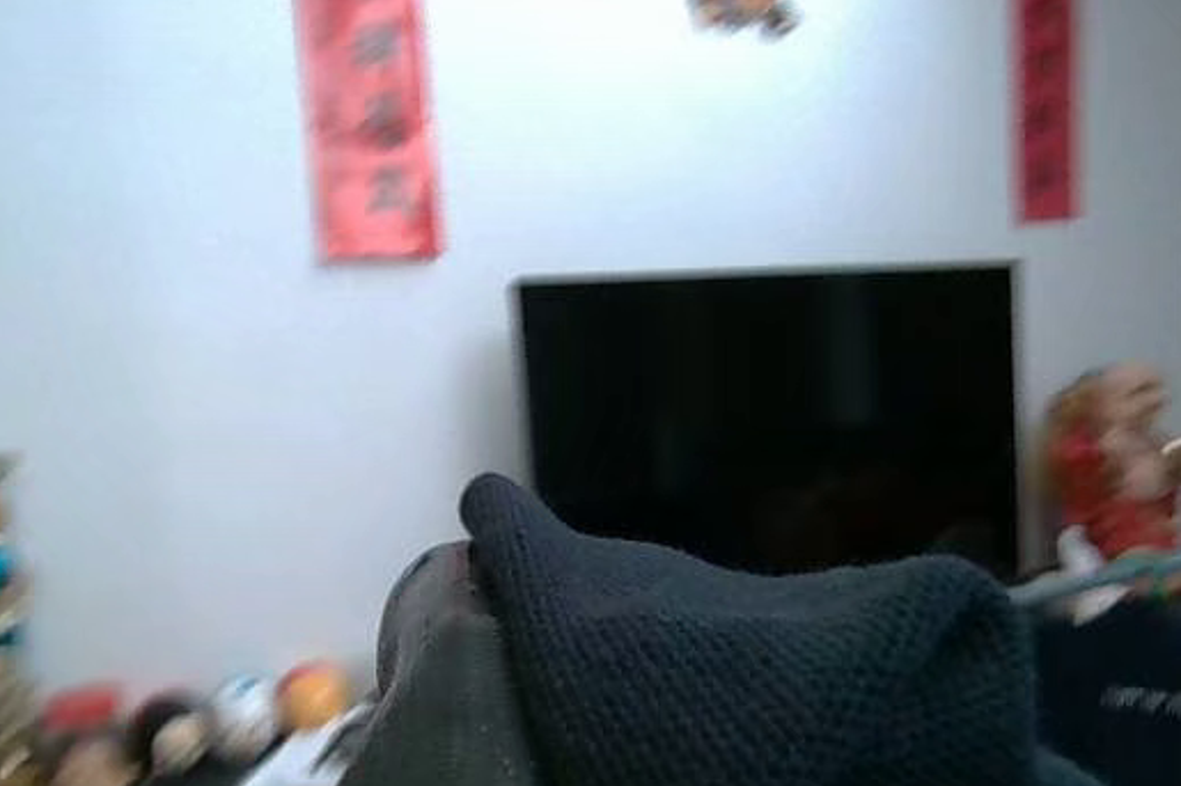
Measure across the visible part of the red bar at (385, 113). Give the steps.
Actual size ≈ 16.4 cm
Edges: (309, 120), (428, 110)
Size in the image = √((428 − 309)² + (120 − 110)²) = 119 px
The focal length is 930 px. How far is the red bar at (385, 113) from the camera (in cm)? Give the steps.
Distance = focal length × actual size / size in the image = 930 × 16.4 / 119 = 128.2 cm
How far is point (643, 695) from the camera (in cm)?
6.0
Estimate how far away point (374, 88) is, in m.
1.26
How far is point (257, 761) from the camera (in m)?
1.16
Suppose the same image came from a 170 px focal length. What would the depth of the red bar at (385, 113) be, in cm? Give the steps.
Distance = focal length × actual size / size in the image = 170 × 16.4 / 119 = 23.4 cm
